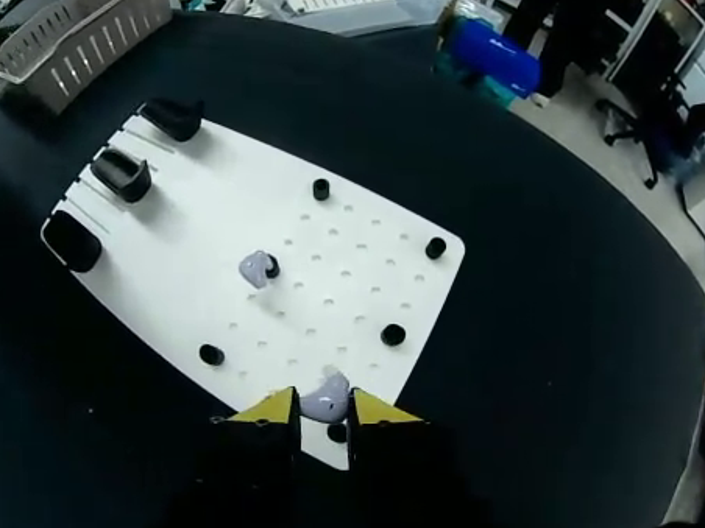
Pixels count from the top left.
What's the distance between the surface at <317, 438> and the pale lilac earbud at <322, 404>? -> 6.4cm.
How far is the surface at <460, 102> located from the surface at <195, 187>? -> 24.4cm.
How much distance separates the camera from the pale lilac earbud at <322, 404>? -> 11.2cm.
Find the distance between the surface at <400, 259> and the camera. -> 19.9cm.
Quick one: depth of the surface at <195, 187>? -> 20.5cm.
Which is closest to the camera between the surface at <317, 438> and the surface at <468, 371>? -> The surface at <317, 438>.
